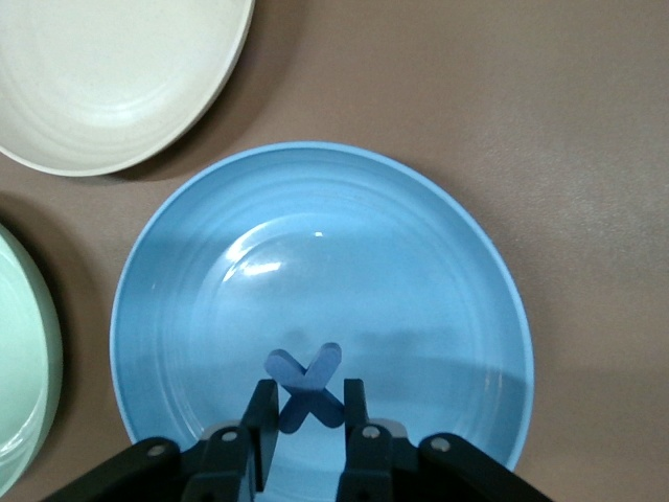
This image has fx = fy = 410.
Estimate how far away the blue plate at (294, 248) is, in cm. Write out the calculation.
Real size ≈ 18.7 cm
Edges: (119, 286), (522, 312)
Size in the image = √((522 − 119)² + (312 − 286)²) = 404 px
Depth = focal length × real size ÷ size in the image = 410 × 18.7 ÷ 404 = 19.0 cm
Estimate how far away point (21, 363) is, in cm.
24.6
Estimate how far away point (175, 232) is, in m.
0.203
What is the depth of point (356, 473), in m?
0.093
